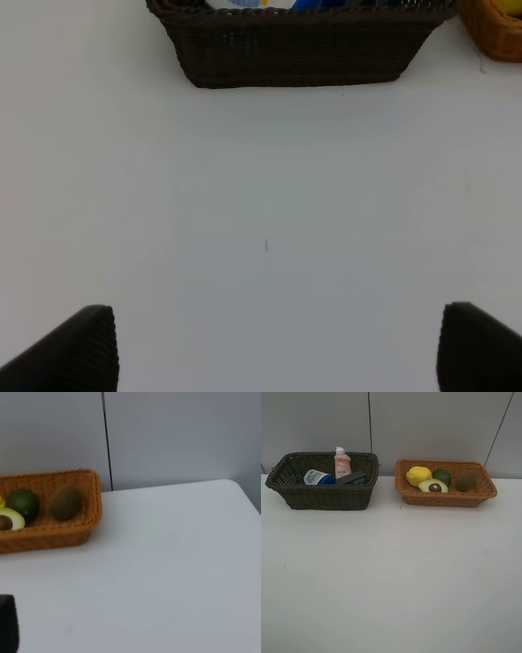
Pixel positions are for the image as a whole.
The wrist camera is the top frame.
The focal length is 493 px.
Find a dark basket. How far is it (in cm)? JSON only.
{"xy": [294, 53], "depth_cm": 50.0}
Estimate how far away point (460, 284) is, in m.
0.42
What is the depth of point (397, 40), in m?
0.50
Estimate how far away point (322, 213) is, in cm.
45.1
